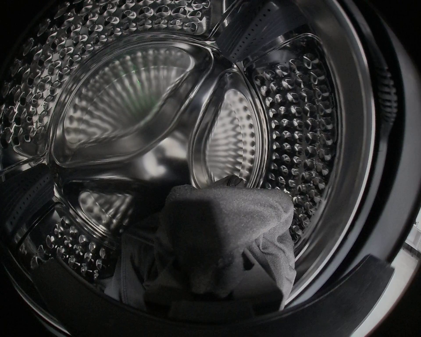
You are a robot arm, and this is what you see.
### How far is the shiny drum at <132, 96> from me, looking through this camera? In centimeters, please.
13.8

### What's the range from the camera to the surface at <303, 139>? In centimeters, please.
18.9

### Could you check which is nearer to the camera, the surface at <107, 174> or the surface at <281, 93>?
surface at <107, 174>

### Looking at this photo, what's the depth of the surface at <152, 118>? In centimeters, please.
15.3

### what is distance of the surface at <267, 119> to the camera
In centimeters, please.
25.3

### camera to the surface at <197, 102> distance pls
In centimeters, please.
17.8

